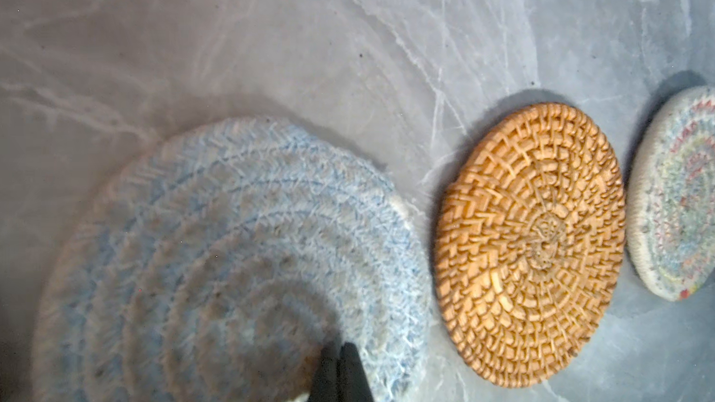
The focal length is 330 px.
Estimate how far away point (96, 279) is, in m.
0.072
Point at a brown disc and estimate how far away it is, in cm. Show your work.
Location: (531, 212)
Edge pixels: (529, 106), (529, 385)
Apparent size = 385 − 106 = 279 px
Actual size ≈ 10.5 cm
Distance from the camera = focal length × actual size / apparent size = 330 × 10.5 / 279 = 12.4 cm
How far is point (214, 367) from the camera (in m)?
0.085
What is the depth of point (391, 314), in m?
0.106
